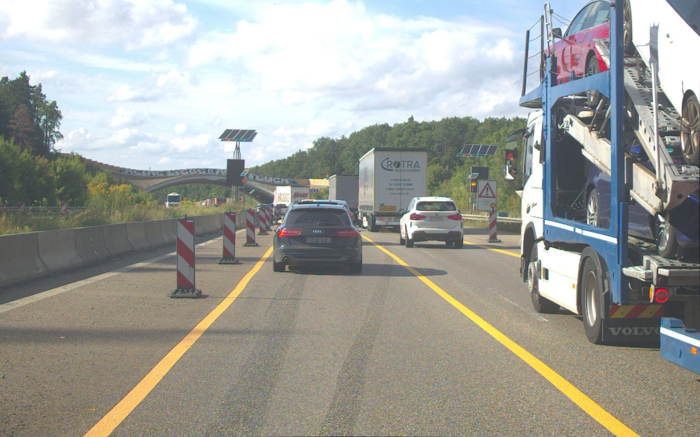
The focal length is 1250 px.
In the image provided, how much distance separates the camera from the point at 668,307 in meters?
12.5

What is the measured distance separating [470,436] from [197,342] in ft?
17.8

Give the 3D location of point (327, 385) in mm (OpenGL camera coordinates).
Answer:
(-161, -1369, -10059)

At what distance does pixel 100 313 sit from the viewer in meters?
15.8

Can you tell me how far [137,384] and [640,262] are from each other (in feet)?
16.3

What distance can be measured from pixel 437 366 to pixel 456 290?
9.58 meters

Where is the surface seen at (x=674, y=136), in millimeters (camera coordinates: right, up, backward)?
(2934, 694, -11228)

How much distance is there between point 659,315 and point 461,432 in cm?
485

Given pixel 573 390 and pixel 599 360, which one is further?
pixel 599 360

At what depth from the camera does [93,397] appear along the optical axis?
9.23m

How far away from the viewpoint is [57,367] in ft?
35.9

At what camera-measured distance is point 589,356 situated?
12.4 metres

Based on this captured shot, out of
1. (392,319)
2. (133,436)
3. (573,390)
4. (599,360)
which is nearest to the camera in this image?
(133,436)

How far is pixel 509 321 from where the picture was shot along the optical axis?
15.8 m

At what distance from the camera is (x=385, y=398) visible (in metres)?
9.67

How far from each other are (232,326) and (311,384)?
463cm

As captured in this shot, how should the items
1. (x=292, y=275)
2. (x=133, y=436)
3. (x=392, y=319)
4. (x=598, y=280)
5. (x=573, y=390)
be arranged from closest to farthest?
(x=133, y=436)
(x=573, y=390)
(x=598, y=280)
(x=392, y=319)
(x=292, y=275)

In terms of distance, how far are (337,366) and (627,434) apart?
12.0 ft

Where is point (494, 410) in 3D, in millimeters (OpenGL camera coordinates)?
(1064, -1417, -9044)

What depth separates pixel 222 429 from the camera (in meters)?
8.25

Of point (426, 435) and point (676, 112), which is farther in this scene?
point (676, 112)

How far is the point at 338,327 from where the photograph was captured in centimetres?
1486

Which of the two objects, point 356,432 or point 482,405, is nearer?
point 356,432
